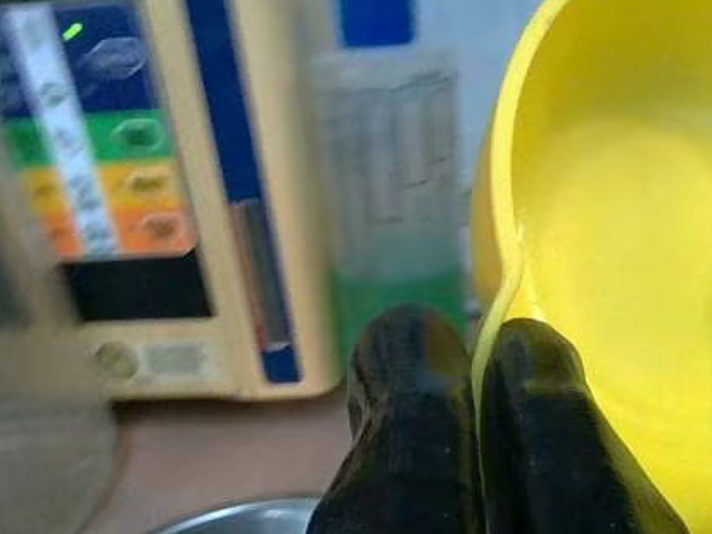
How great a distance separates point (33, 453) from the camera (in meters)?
0.29

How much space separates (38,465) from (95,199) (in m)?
0.11

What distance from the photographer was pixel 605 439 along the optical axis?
0.07m

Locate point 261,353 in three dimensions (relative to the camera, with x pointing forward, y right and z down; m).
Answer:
(0.319, -0.043, 0.039)

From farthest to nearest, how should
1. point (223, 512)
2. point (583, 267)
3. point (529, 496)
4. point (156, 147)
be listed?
point (156, 147)
point (223, 512)
point (583, 267)
point (529, 496)

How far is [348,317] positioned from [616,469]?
24.7 centimetres

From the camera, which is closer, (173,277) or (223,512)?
(223,512)

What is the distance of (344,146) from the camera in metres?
0.28

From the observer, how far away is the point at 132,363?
0.33 m

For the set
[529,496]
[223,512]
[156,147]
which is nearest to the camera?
[529,496]

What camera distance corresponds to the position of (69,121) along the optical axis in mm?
286

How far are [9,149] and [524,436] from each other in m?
0.27

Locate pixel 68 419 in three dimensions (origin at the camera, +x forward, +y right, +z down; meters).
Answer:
(0.301, -0.121, 0.065)

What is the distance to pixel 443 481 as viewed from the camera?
6.2 centimetres

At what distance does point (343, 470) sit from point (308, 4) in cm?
25.3

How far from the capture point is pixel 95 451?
0.31 metres

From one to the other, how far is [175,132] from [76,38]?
47mm

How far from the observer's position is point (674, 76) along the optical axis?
147 mm

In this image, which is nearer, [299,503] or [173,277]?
[299,503]

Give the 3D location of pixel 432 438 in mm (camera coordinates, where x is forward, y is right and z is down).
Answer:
(67, 7, 17)

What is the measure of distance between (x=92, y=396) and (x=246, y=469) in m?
0.07

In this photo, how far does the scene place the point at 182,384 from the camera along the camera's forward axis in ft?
1.08

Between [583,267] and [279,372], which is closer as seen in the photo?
[583,267]
